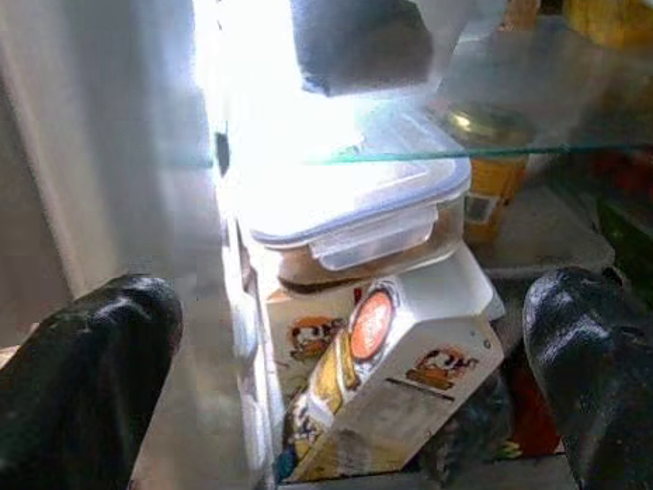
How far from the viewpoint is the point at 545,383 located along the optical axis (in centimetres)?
9.4

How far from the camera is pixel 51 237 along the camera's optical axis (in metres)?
0.11

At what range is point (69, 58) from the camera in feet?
0.32

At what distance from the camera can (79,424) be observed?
0.210 ft

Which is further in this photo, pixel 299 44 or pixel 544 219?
pixel 544 219

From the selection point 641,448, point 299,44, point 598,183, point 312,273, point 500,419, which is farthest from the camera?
point 598,183

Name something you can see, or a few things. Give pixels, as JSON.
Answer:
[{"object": "fridge shelf", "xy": [589, 136]}]

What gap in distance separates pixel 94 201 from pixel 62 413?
0.06 meters

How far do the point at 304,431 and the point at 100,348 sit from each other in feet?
1.14

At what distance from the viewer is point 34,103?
0.10 meters

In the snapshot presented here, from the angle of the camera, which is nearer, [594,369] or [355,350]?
[594,369]

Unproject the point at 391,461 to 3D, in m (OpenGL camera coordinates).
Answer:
(0.045, -0.152, -0.392)

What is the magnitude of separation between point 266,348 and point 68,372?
0.38 metres

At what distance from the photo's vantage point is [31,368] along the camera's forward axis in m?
0.07

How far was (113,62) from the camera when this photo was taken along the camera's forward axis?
0.11m

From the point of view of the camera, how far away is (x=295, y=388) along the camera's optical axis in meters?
0.45

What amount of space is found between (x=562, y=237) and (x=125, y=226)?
1.210 ft

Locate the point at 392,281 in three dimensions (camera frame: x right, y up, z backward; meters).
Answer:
(0.041, -0.024, -0.363)
